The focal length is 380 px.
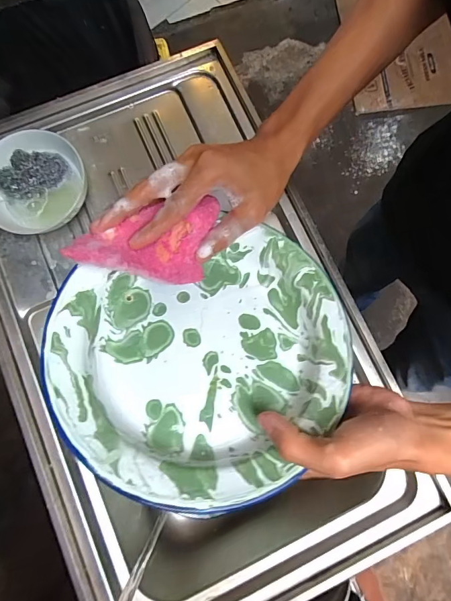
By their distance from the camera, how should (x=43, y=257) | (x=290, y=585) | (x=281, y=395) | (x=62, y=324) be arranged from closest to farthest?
(x=62, y=324) → (x=281, y=395) → (x=290, y=585) → (x=43, y=257)

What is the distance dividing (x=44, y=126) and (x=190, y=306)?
460 millimetres

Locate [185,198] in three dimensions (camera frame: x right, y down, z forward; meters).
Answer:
(-0.029, -0.075, 0.277)

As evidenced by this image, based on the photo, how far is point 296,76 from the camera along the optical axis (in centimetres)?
142.4

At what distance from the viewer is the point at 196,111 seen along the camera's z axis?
585mm

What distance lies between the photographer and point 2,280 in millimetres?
559

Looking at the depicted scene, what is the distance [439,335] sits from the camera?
0.57 metres

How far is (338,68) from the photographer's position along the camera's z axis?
30.1 cm

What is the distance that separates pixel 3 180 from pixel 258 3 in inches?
57.10

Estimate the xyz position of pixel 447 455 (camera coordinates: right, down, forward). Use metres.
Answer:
(0.148, 0.103, 0.248)

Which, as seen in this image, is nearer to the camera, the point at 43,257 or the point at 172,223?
the point at 172,223

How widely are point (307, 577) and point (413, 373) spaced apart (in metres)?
0.38

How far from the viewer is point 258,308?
1.041 feet

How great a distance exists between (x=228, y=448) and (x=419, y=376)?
0.55 meters

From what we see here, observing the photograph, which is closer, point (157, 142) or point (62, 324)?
point (62, 324)

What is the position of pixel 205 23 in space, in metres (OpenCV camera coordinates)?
(-0.076, -1.085, 1.416)

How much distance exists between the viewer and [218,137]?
22.94 inches

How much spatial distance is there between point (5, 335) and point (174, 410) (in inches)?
15.16

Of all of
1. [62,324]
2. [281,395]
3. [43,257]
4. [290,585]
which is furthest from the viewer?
[43,257]

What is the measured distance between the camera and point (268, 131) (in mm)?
317

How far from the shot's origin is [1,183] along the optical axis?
0.54m

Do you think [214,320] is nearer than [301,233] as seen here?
Yes

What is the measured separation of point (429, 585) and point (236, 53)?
195.8 cm
